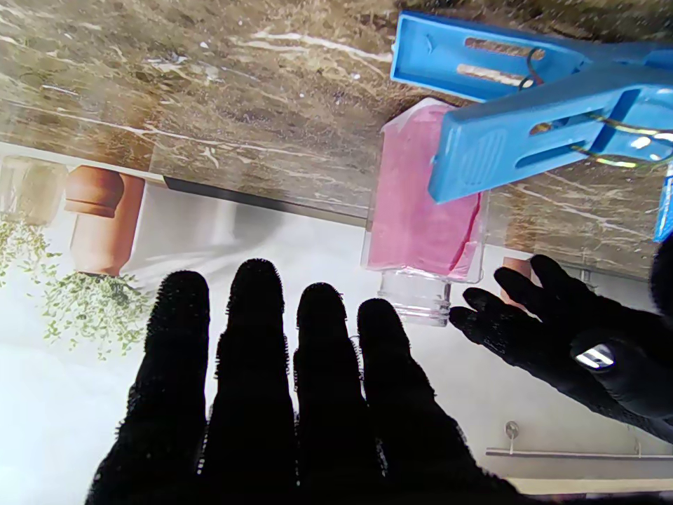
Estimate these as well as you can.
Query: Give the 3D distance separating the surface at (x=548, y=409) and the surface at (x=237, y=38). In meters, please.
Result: 0.825 meters or so.
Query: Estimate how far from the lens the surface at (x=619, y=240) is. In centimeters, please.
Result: 46.8 centimeters or so.
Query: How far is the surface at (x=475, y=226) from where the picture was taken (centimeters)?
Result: Roughly 23.4 centimeters.
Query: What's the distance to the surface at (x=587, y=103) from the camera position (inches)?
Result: 4.6 inches, roughly.
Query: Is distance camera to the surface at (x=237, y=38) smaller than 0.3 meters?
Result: yep
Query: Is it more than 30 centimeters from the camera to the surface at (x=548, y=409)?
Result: yep
